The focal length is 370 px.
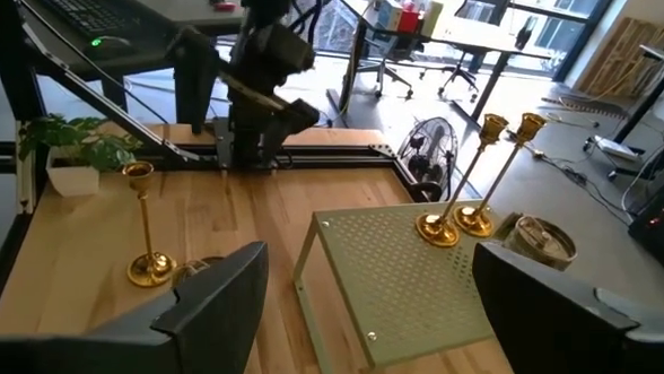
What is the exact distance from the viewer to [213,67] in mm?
379

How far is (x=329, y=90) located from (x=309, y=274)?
2817 millimetres

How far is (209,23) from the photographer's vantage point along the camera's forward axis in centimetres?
111.9

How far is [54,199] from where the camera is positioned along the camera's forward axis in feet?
2.121

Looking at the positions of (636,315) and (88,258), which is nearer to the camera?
(636,315)

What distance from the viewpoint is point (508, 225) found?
0.476m

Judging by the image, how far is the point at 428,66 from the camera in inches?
158.32

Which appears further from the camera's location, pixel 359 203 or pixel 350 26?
pixel 350 26

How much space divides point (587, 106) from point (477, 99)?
6.439 feet

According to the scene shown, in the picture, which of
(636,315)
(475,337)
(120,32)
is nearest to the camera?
(636,315)

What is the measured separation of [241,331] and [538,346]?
6.6cm

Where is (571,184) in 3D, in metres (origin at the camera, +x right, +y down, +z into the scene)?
(1.975, -0.019, 2.924)

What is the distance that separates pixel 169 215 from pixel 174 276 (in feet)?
0.466

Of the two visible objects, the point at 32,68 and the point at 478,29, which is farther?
the point at 478,29

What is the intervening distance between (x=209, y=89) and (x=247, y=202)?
0.384 metres

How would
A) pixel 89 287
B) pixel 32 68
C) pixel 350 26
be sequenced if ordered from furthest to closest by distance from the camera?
pixel 350 26 → pixel 32 68 → pixel 89 287

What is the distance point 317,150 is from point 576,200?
8.687ft

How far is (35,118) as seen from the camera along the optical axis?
0.617 m

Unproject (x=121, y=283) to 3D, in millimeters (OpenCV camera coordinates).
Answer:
(-312, 142, 547)

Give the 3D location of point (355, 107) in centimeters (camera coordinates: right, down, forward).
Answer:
(20.6, -68.9, 319.9)

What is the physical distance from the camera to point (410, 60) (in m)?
3.682

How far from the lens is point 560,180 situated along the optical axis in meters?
2.939

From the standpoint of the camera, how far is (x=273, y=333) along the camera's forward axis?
53.1 cm
